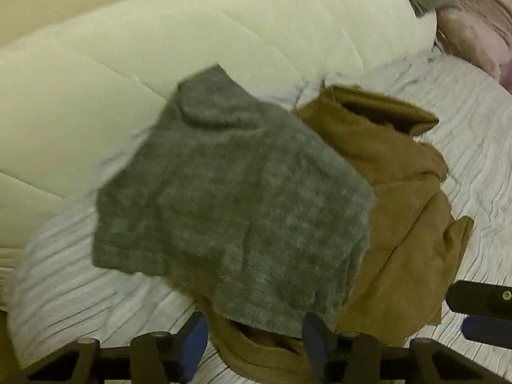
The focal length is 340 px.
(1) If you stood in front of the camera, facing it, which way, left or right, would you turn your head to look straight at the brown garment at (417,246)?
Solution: left
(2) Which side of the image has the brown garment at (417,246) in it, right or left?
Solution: right
